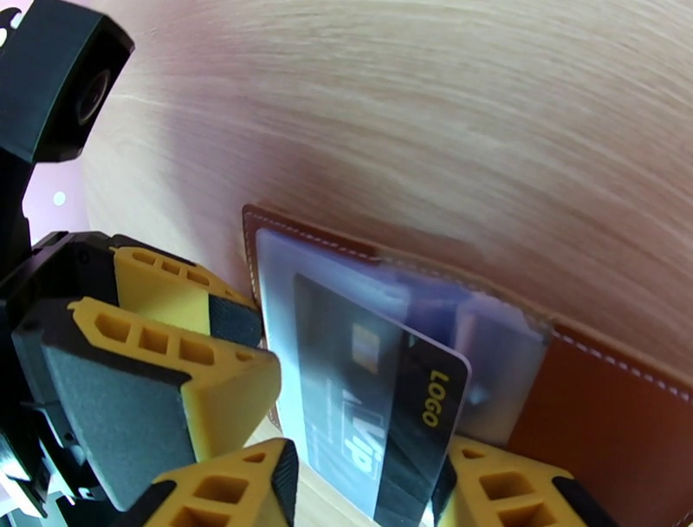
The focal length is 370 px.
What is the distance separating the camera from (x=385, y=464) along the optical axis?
3.63 inches

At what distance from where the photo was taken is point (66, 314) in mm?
65

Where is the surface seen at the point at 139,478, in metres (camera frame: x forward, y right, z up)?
(0.072, -0.059, -0.056)

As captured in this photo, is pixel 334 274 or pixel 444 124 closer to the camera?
pixel 444 124

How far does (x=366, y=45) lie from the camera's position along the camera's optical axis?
0.231 feet

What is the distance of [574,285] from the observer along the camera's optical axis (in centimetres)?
6.1

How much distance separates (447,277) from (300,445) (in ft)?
0.31

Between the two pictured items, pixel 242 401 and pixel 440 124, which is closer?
pixel 440 124

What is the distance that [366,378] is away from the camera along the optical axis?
0.09m

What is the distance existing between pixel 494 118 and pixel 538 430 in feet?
0.22

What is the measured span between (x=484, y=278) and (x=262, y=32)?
93 mm

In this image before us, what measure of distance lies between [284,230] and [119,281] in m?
0.07

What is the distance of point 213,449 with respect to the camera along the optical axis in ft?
0.26

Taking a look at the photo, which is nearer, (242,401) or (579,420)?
(579,420)

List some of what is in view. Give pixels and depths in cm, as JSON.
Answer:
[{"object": "dark card", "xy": [381, 407], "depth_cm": 8.8}]

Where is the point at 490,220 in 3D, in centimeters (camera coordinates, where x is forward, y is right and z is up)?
(6.9, 2.6, 1.0)

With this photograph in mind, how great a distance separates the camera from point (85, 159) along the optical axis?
13.19 inches

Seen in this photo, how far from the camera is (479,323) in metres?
0.07
